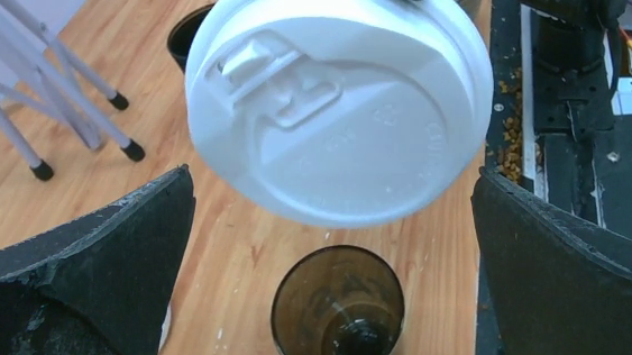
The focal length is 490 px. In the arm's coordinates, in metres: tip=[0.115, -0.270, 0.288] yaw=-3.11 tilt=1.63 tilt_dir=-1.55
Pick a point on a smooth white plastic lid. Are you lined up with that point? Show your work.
Smooth white plastic lid: at (340, 80)
Going straight down, the gripper lands at: (333, 178)
Offset right in the picture: about 0.012 m
Offset up in the picture: about 0.000 m
Picture right, in the arm's axes = (cos(yaw), sin(yaw)) = (cos(-3.11), sin(-3.11)) = (-1.000, -0.032)
Picture up, in the arm's axes = (-sin(yaw), cos(yaw)) = (0.032, -1.000)
Move = offset right * picture right + offset up * picture up = 0.012 * (-1.000, -0.032) + 0.000 * (0.032, -1.000) = (-0.012, 0.000) m
Goal = tip + move = (0.115, -0.270) + (-0.012, 0.000) = (0.103, -0.270) m
Distance to move = sqrt((-0.012)^2 + 0.000^2) = 0.012 m
Lined up (within 0.02 m)? 0.012 < 0.02, so yes
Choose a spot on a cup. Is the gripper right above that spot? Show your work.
Cup: at (337, 319)
Going straight down, the gripper lands at: (333, 178)
Offset right in the picture: about -0.070 m
Offset up in the picture: about 0.057 m (measured in the arm's xy plane; from this camera angle, the point appears below the landing spot)
Picture right, in the arm's axes = (cos(yaw), sin(yaw)) = (cos(-3.11), sin(-3.11)) = (-1.000, -0.032)
Picture up, in the arm's axes = (-sin(yaw), cos(yaw)) = (0.032, -1.000)
Move = offset right * picture right + offset up * picture up = -0.070 * (-1.000, -0.032) + 0.057 * (0.032, -1.000) = (0.072, -0.055) m
Goal = tip + move = (0.115, -0.270) + (0.072, -0.055) = (0.187, -0.325) m
Distance to move = sqrt(0.072^2 + (-0.055)^2) = 0.091 m
Lined up (within 0.02 m)? 0.091 >= 0.02, so no
